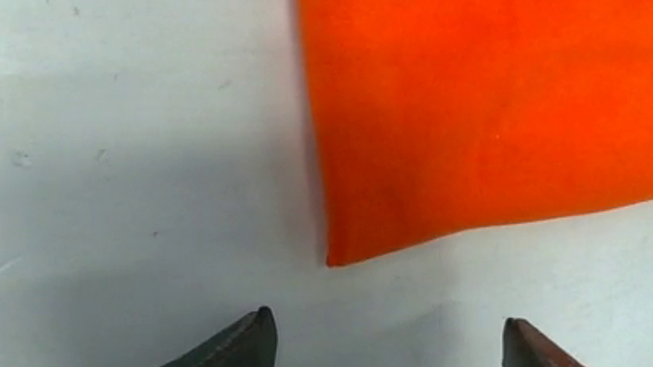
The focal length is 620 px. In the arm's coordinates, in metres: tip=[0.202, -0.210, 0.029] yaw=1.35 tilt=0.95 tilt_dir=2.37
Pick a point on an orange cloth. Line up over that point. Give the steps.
Orange cloth: pixel (537, 45)
Spot straight below the gripper: (344, 314)
Error right in the image ≈ 0.059 m
Error up in the image ≈ 0.075 m
Image right, in the arm's axes = (cos(yaw), sin(yaw)) = (cos(1.35), sin(1.35)) = (0.219, 0.976)
Image up, in the arm's axes = (-sin(yaw), cos(yaw)) = (-0.976, 0.219)
Move = error right × image right + error up × image up = 0.059 × (0.219, 0.976) + 0.075 × (-0.976, 0.219) = (-0.060, 0.074) m
New position = tip + move = (0.202, -0.210) + (-0.060, 0.074) = (0.142, -0.136) m
Distance to move = √((-0.060)² + 0.074²) = 0.095 m
Lined up before the move (within 0.02 m)? 0.095 ≥ 0.02, so no
